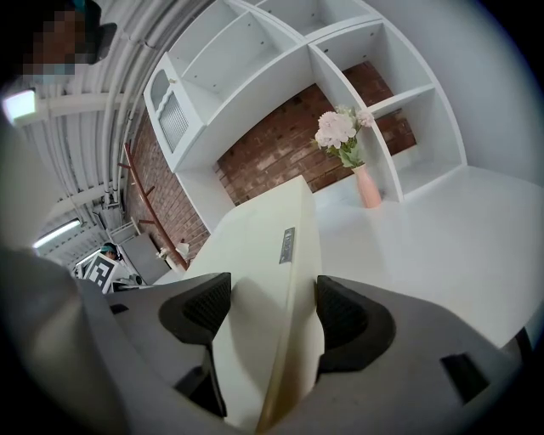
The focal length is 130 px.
[request] Guess how far the pink vase located at (367, 188) is from the lens. In centimetres, please. Reply in plain English.
[reply] Roughly 32.2 centimeters.
[request] I want to know how far the pink vase located at (367, 188) is from the surface at (333, 201). In centimetres, please. Reply in plain English.
[reply] Around 22.5 centimeters.
[request] Tell me: the surface at (260, 274) or the surface at (288, 118), which is nearer the camera? Reply in plain English.
[reply] The surface at (260, 274), it seems.
[request] Report the depth value at the surface at (333, 201). In centimetres, please. Reply in plain English.
[reply] Roughly 54.6 centimeters.
[request] What depth does the camera see the surface at (328, 156) at? In centimetres, please. Reply in plain English.
[reply] 55.3 centimeters, roughly.
[request] The surface at (320, 207) and the surface at (369, 132): distance? In centimetres, please. Reply in plain English.
[reply] My estimate is 37.0 centimeters.
